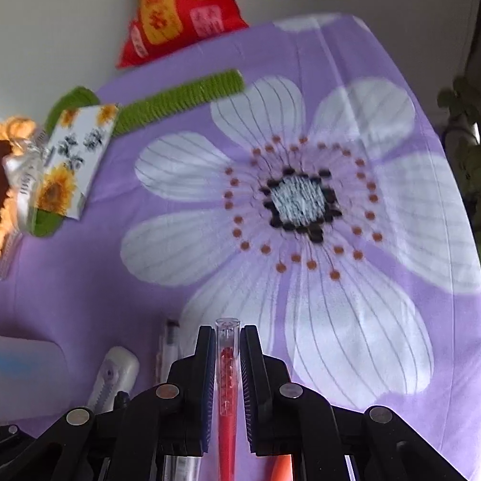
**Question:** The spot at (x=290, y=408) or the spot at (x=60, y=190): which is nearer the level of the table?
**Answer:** the spot at (x=60, y=190)

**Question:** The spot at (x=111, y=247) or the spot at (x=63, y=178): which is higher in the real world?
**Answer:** the spot at (x=63, y=178)

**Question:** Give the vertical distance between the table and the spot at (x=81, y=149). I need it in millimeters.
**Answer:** 28 millimeters

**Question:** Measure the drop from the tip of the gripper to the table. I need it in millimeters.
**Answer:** 42 millimeters

